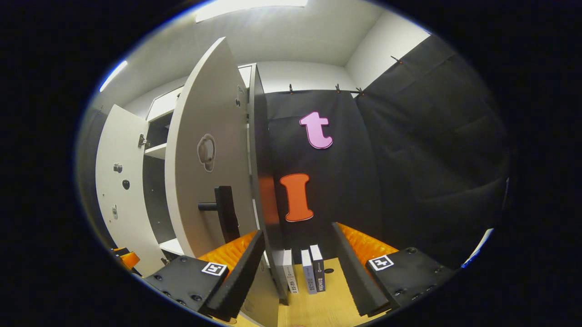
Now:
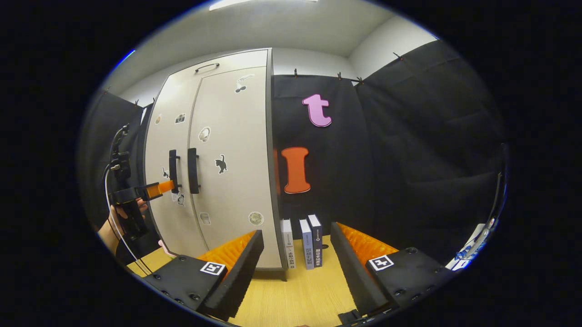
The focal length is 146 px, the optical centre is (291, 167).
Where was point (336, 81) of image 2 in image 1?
[334, 94]
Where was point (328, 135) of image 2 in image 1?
[330, 157]
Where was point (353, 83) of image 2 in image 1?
[353, 95]
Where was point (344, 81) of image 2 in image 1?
[343, 94]
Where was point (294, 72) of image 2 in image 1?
[289, 88]
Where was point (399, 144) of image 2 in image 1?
[408, 160]
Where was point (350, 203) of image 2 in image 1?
[358, 228]
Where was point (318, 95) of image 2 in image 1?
[316, 113]
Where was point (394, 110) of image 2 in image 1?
[400, 122]
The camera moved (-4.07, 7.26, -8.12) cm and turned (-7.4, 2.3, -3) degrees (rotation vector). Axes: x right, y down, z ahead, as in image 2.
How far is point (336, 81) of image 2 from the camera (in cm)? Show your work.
Same point in image 1: (334, 94)
Lens distortion: too large to triangulate
Depth by eye ≈ 97.1 cm
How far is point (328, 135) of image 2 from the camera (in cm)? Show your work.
Same point in image 1: (330, 157)
Lens distortion: too large to triangulate
Depth by eye ≈ 92.5 cm
